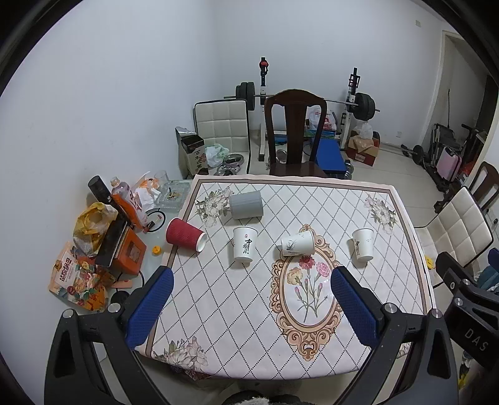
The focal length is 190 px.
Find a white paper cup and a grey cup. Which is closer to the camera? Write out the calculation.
White paper cup: pixel (298, 243), depth ≈ 50.1 cm
Grey cup: pixel (246, 204), depth ≈ 58.6 cm
Compare the depths: 50.1 < 58.6
Answer: white paper cup
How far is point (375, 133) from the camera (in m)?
1.931
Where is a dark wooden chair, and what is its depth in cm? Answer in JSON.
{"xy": [295, 137], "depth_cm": 121.1}
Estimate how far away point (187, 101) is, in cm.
115.3
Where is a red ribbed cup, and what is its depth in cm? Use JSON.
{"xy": [185, 234], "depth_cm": 52.9}
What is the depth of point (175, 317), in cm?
43.2
